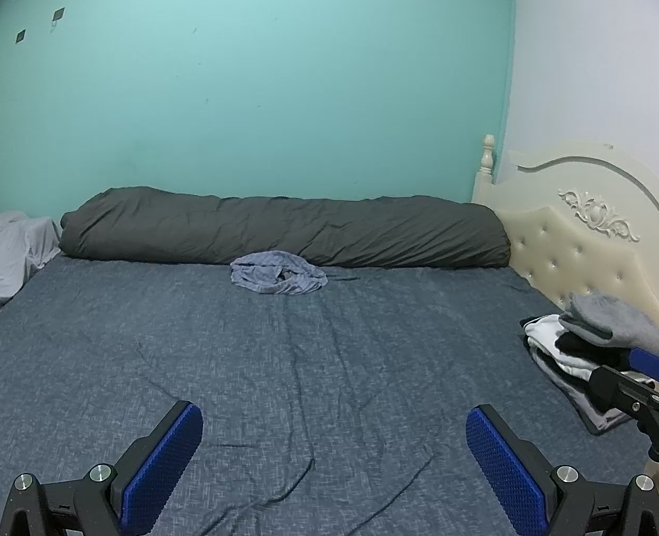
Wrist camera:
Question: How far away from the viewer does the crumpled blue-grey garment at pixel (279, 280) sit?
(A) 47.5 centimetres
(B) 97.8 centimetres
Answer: B

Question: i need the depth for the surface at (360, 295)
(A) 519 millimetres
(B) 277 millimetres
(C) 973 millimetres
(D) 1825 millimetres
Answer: C

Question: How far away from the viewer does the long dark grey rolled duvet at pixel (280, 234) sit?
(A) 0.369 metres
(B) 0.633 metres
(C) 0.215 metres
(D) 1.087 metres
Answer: D

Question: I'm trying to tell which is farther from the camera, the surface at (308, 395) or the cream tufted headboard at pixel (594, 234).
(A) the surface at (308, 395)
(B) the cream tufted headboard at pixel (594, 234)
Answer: B

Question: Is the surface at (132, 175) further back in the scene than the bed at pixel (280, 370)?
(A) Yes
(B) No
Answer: A

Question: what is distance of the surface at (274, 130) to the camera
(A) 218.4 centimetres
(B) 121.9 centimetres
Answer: B

